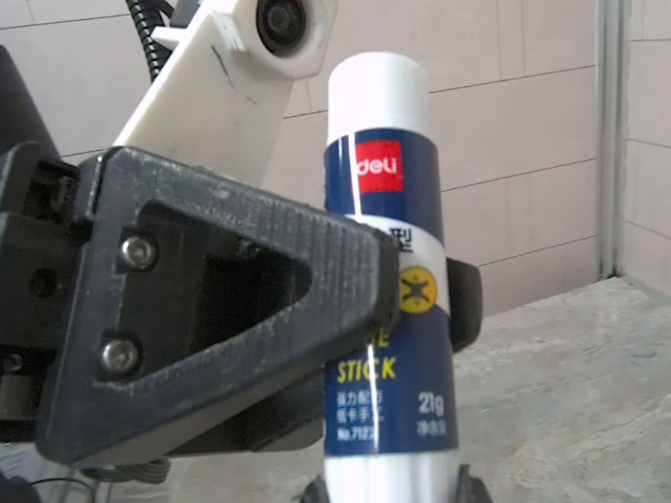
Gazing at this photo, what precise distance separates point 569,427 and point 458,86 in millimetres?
426

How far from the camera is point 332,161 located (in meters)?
0.109

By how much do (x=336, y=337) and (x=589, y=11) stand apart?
0.775m

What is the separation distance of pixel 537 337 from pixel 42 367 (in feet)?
2.048

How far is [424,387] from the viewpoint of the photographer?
0.294 feet

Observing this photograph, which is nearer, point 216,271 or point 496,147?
point 216,271

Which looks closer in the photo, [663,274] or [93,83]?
[93,83]

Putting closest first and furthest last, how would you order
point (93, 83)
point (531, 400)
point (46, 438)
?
point (46, 438) → point (531, 400) → point (93, 83)

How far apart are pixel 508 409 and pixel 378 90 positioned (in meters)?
0.519

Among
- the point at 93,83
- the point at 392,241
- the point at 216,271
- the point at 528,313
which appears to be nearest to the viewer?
the point at 392,241

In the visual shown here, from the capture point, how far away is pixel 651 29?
0.629m

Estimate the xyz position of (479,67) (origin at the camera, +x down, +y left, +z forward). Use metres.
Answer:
(-0.239, -0.203, 0.683)

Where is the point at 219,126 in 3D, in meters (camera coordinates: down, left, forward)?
(-0.039, 0.037, 0.175)

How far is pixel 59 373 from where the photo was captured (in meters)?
0.121

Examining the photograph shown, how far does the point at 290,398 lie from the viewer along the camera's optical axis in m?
0.136

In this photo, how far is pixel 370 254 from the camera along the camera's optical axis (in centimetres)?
8.8

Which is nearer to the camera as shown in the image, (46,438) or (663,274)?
(46,438)

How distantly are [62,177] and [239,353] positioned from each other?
7.7 centimetres

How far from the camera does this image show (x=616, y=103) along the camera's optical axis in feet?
2.313

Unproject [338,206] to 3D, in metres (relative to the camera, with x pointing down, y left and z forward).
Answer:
(-0.009, -0.001, 0.104)

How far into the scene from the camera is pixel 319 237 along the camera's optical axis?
0.095 m

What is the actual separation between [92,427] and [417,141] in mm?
85

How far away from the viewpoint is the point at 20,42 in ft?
1.917
